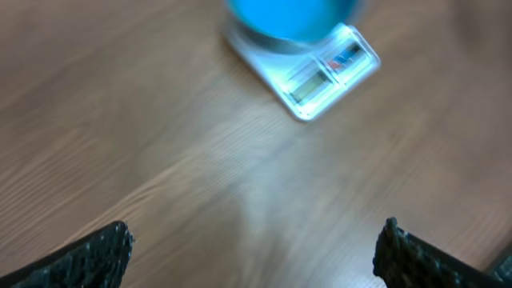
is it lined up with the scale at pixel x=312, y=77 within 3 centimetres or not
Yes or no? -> no
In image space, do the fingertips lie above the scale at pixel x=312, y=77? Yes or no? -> no
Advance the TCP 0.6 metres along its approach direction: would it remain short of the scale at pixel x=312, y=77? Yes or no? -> no
